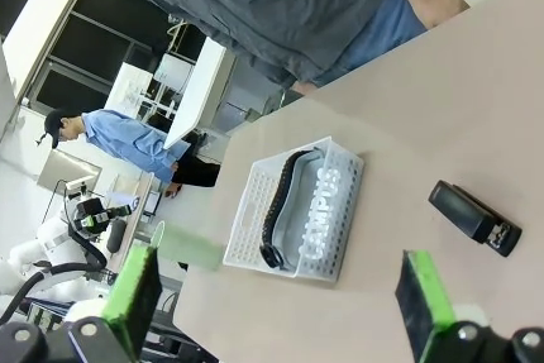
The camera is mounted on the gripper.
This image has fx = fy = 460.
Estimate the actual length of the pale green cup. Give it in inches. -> 6.6 inches
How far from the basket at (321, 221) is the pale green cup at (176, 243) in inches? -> 17.9 inches
